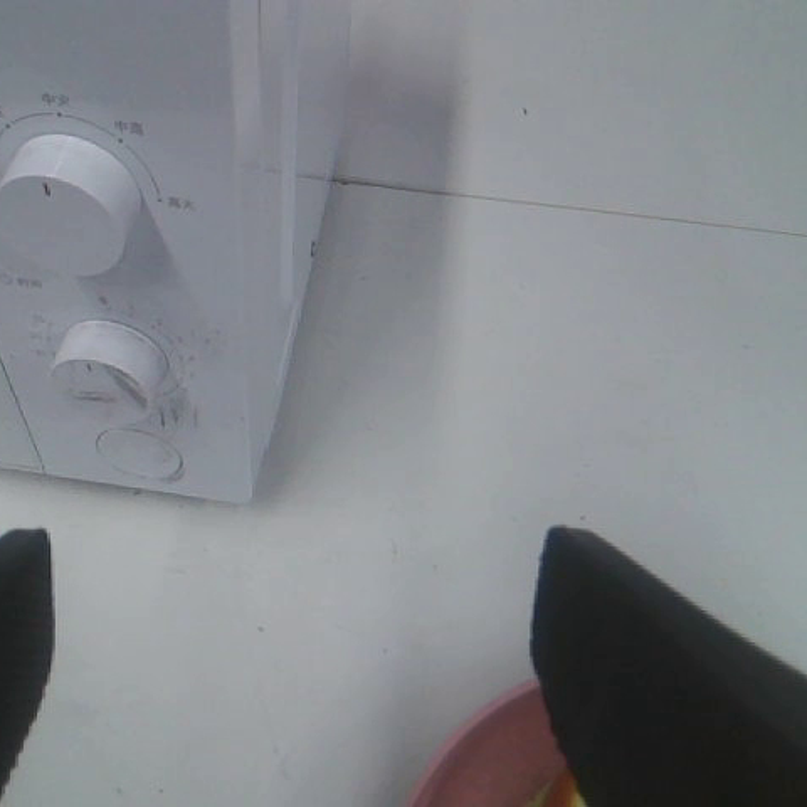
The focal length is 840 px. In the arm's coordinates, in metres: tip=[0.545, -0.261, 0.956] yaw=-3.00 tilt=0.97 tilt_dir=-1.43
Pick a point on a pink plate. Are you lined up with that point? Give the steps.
Pink plate: pixel (501, 757)
Spot straight below the gripper: below the picture
Gap right in the picture ≈ 0.080 m
Gap up in the picture ≈ 0.016 m
Picture right, in the arm's axes = (cos(yaw), sin(yaw)) = (cos(-3.00), sin(-3.00)) = (-0.990, -0.141)
Picture up, in the arm's axes = (-sin(yaw), cos(yaw)) = (0.141, -0.990)
Move = gap right × picture right + gap up × picture up = 0.080 × (-0.990, -0.141) + 0.016 × (0.141, -0.990) = (-0.077, -0.027) m
Goal = tip + move = (0.545, -0.261) + (-0.077, -0.027) = (0.468, -0.288) m
Length of the move = √((-0.077)² + (-0.027)²) = 0.082 m
Lined up (within 0.02 m)? 0.082 ≥ 0.02, so no
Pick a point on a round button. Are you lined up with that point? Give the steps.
Round button: pixel (68, 197)
Spot straight below the gripper: below the picture
Gap right in the picture ≈ -0.058 m
Gap up in the picture ≈ 0.122 m
Picture right, in the arm's axes = (cos(yaw), sin(yaw)) = (cos(-3.00), sin(-3.00)) = (-0.990, -0.141)
Picture up, in the arm's axes = (-sin(yaw), cos(yaw)) = (0.141, -0.990)
Move = gap right × picture right + gap up × picture up = -0.058 × (-0.990, -0.141) + 0.122 × (0.141, -0.990) = (0.075, -0.113) m
Goal = tip + move = (0.545, -0.261) + (0.075, -0.113) = (0.620, -0.374) m
Length of the move = √(0.075² + (-0.113)²) = 0.136 m
Lined up (within 0.02 m)? 0.136 ≥ 0.02, so no
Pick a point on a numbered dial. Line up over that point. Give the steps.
Numbered dial: pixel (108, 365)
Spot straight below the gripper: below the picture
Gap right in the picture ≈ -0.058 m
Gap up in the picture ≈ 0.116 m
Picture right, in the arm's axes = (cos(yaw), sin(yaw)) = (cos(-3.00), sin(-3.00)) = (-0.990, -0.141)
Picture up, in the arm's axes = (-sin(yaw), cos(yaw)) = (0.141, -0.990)
Move = gap right × picture right + gap up × picture up = -0.058 × (-0.990, -0.141) + 0.116 × (0.141, -0.990) = (0.074, -0.107) m
Goal = tip + move = (0.545, -0.261) + (0.074, -0.107) = (0.619, -0.368) m
Length of the move = √(0.074² + (-0.107)²) = 0.130 m
Already lined up (within 0.02 m)? 0.130 ≥ 0.02, so no
